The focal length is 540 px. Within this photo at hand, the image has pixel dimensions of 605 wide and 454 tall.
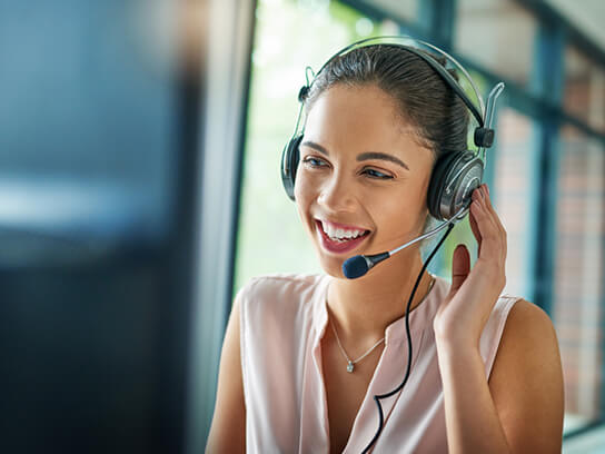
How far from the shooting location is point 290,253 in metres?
2.29

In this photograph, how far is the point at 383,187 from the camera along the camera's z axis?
0.87 metres

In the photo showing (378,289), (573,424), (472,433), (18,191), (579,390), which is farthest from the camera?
(579,390)

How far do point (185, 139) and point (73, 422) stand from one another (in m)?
0.93

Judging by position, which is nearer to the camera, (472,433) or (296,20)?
(472,433)

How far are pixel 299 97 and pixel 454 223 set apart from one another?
0.36m

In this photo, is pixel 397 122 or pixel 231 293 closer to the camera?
pixel 397 122

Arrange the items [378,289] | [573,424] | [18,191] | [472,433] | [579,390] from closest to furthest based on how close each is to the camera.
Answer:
[472,433]
[378,289]
[18,191]
[573,424]
[579,390]

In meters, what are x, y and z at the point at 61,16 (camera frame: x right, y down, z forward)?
(-0.59, -0.52, 1.31)

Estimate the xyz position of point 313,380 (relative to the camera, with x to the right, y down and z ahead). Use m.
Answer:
(0.02, 0.29, 1.01)

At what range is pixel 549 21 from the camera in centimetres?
295

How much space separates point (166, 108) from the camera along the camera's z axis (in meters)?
1.73

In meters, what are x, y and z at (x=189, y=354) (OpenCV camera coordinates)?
(-0.40, 0.45, 1.91)

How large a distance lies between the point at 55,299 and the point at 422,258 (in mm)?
924

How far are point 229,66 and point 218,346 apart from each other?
1038mm

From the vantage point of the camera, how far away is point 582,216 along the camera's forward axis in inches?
105

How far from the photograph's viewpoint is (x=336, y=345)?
1053 millimetres

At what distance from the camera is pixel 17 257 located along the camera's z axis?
48.9 inches

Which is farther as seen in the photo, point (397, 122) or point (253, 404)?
point (253, 404)

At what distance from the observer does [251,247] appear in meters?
2.16

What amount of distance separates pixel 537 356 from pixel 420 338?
20cm

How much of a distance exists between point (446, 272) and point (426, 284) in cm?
149

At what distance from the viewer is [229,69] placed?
6.44 feet
